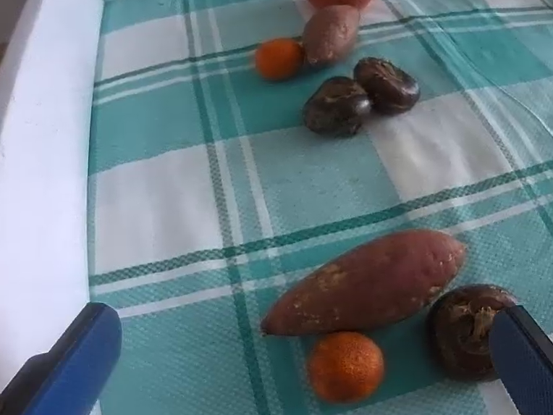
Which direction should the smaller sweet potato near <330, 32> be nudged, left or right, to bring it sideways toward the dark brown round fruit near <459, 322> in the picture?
Right.
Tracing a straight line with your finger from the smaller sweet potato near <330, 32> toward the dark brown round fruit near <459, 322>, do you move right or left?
Right.
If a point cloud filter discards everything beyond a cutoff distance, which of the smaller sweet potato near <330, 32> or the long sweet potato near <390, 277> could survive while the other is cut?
The long sweet potato.
